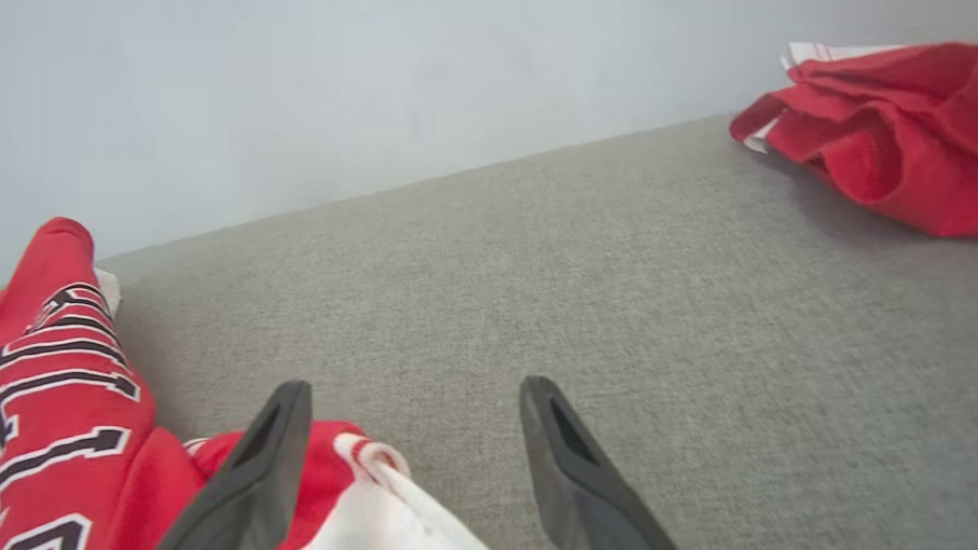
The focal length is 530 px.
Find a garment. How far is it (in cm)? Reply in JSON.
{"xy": [964, 134], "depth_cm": 16.5}
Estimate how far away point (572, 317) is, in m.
0.200
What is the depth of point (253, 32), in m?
0.451
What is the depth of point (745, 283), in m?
0.191
